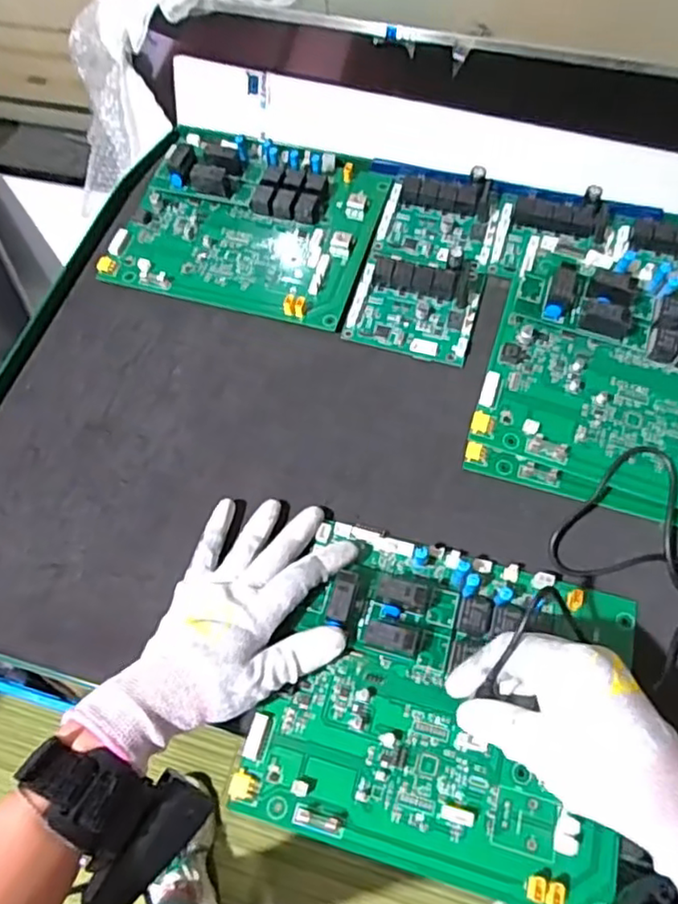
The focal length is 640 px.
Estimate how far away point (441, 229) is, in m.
0.515
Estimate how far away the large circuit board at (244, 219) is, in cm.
52.9
